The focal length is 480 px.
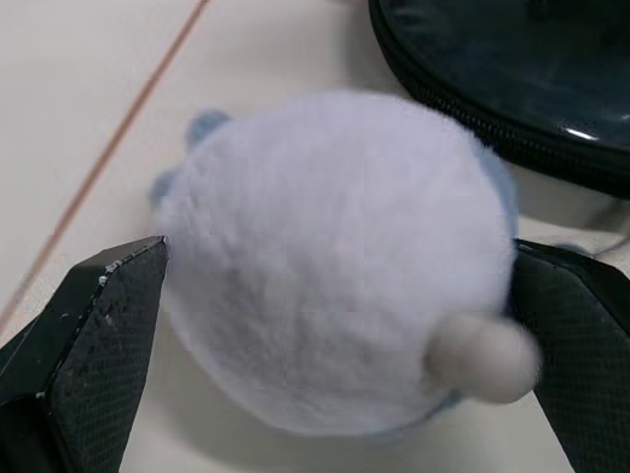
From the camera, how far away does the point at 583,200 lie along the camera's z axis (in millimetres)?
141

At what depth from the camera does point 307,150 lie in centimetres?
8.7

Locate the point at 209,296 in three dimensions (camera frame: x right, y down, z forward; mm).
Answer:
(-20, 12, 91)

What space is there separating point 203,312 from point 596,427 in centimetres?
6.7

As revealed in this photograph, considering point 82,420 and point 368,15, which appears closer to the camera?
point 82,420

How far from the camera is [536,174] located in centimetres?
14.7

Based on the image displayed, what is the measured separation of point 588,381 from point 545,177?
0.09m

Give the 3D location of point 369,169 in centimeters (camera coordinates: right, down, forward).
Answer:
(0.9, -1.1, 8.2)

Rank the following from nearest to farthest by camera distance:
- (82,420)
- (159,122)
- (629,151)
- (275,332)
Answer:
(82,420), (275,332), (629,151), (159,122)

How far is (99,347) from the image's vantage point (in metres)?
0.07

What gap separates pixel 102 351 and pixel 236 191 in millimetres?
37

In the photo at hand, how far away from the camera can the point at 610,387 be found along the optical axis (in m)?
0.07

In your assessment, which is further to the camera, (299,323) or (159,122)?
(159,122)

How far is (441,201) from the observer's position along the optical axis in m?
0.08

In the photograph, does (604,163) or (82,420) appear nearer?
(82,420)

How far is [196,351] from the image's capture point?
101mm

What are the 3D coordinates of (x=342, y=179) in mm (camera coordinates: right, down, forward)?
(5, -10, 81)

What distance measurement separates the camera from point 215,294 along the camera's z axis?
9.0 centimetres

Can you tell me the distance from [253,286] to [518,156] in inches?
3.76

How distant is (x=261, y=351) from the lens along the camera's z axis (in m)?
0.09

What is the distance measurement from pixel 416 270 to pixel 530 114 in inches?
3.45

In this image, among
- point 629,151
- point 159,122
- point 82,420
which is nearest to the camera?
point 82,420

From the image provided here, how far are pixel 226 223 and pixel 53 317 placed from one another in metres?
0.03
